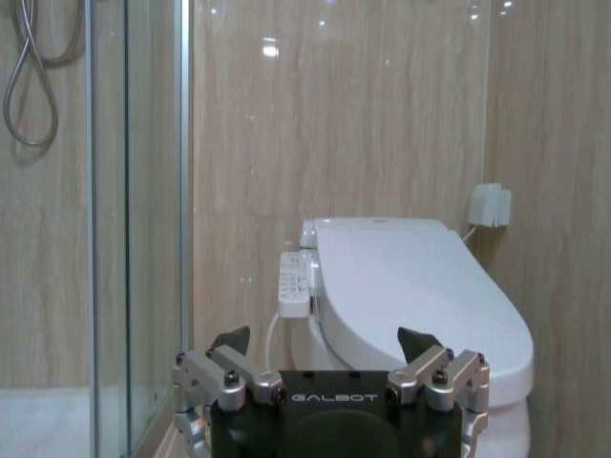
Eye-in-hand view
What's the distance to the surface at column 243, row 176 from the camera position?
1068 mm
What's farther from the viewpoint: the surface at column 495, row 134 or the surface at column 314, row 246?
The surface at column 495, row 134
camera to the surface at column 193, row 224 distance pls
1065 mm
The surface at column 278, row 111 is how far from the camera?
1072 mm
What's the range from the camera to the surface at column 452, row 214?
1153 mm
What is the depth value of the surface at column 216, row 192?
1062 mm
